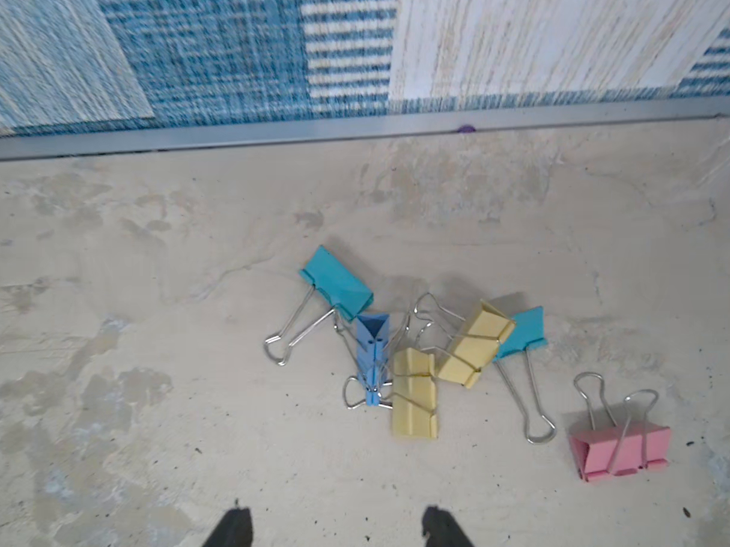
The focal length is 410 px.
To slide the pink clip at (617, 451) away from the centre of the photo, which side of it should I push, left or right? -> left
Rotate this image 180 degrees: would the pink clip at (617, 451) then appear lower than the blue binder clip at (525, 338)? -> no
